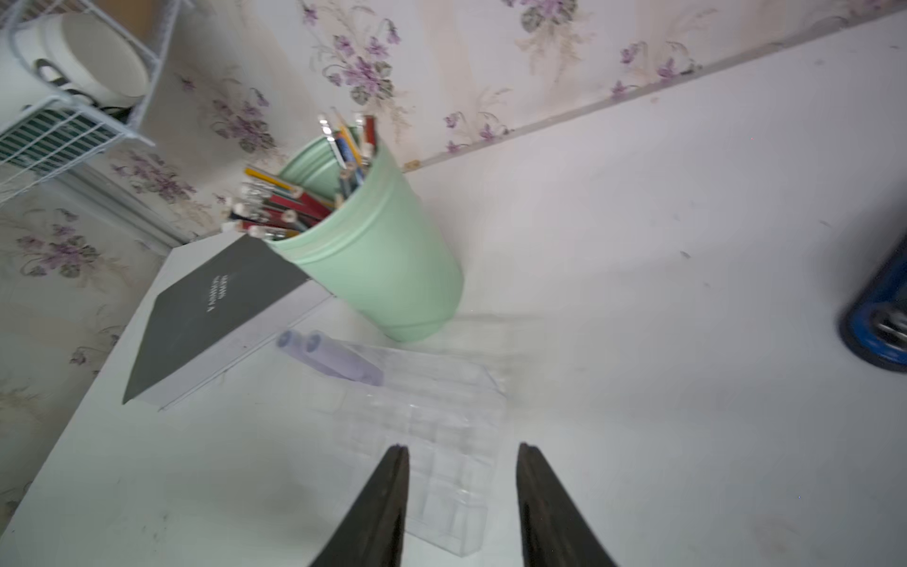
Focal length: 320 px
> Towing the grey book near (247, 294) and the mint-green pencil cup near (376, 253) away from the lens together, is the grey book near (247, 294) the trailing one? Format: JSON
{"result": "no"}
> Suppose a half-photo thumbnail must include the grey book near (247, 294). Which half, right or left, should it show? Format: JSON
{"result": "left"}
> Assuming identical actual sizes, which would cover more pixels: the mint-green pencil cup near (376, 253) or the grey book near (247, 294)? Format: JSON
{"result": "the mint-green pencil cup"}
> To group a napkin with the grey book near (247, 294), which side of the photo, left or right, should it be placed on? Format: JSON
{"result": "left"}
